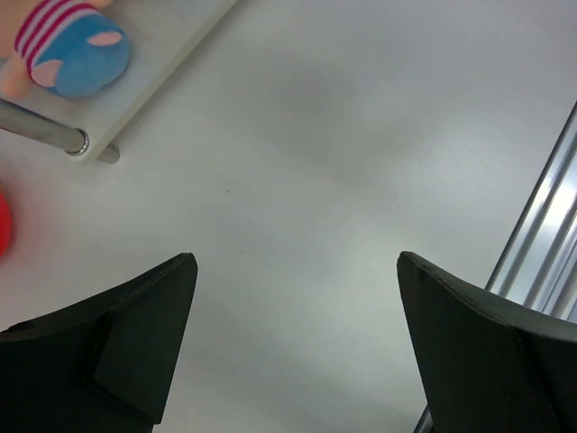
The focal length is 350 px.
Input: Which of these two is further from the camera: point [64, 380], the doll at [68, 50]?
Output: doll at [68, 50]
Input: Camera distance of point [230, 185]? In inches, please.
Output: 17.0
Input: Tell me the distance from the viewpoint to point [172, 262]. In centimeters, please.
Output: 13.3
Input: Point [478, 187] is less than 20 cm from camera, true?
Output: No
